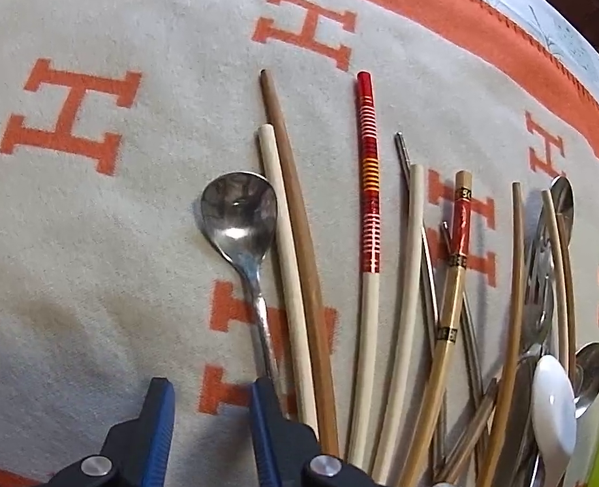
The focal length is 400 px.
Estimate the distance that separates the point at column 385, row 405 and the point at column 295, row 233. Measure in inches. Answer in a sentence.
Measured in 3D, the distance from the point at column 385, row 405 to the point at column 295, row 233 is 3 in.

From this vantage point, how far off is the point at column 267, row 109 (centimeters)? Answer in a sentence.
From the lens, the point at column 267, row 109 is about 15 cm away.

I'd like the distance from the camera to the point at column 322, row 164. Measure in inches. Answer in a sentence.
Seen from the camera, the point at column 322, row 164 lies at a depth of 6 in.

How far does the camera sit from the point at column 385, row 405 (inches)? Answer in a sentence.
The point at column 385, row 405 lies at roughly 6 in from the camera.

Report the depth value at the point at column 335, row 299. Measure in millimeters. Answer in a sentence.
In this image, the depth of the point at column 335, row 299 is roughly 142 mm.

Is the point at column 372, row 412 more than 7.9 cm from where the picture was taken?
Yes

